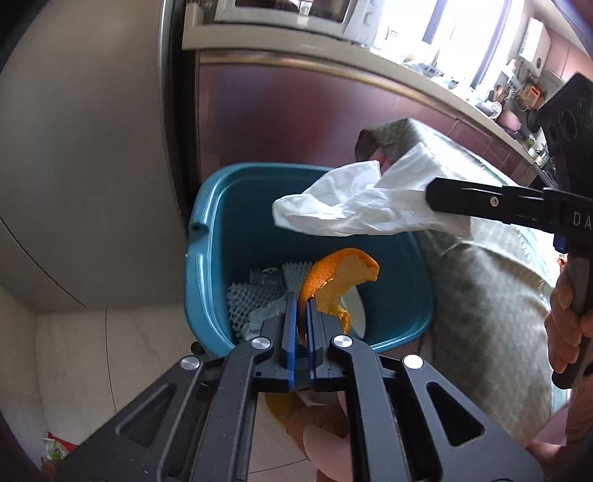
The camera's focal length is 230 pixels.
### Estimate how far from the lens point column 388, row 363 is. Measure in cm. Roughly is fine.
7 cm

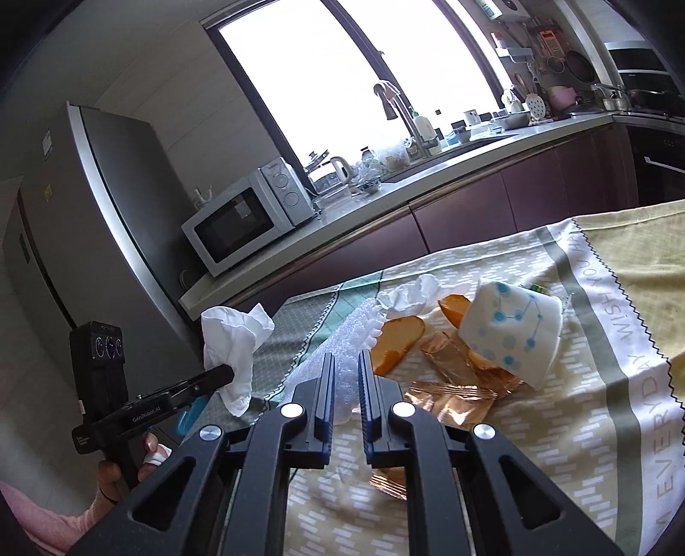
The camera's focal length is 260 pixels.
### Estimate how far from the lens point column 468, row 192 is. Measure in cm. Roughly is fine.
67 cm

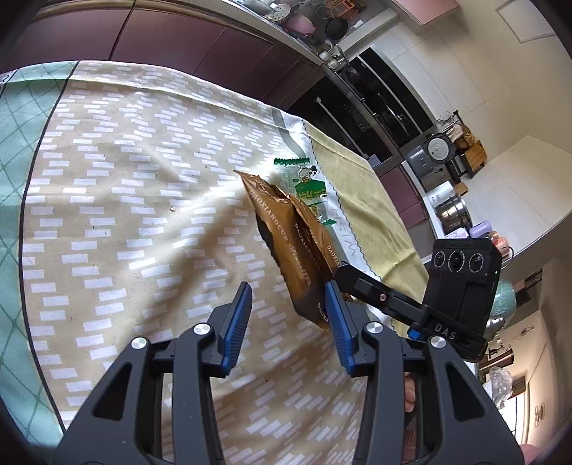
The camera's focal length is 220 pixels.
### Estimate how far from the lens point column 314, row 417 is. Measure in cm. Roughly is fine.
12 cm

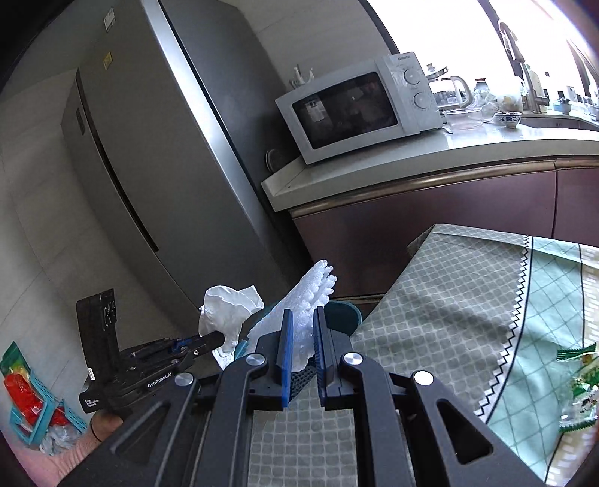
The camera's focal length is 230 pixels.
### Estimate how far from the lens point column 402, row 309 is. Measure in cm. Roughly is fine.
23 cm

